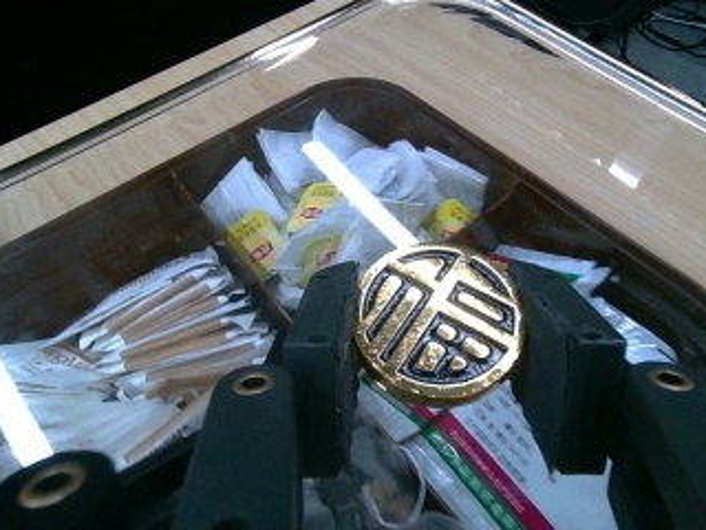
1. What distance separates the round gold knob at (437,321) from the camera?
9.0 cm
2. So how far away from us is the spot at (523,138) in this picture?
32.6 cm
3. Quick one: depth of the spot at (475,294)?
9.2 cm
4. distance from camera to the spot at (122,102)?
40.0 cm
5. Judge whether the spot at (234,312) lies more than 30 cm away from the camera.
no
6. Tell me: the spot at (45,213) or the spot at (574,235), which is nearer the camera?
the spot at (574,235)
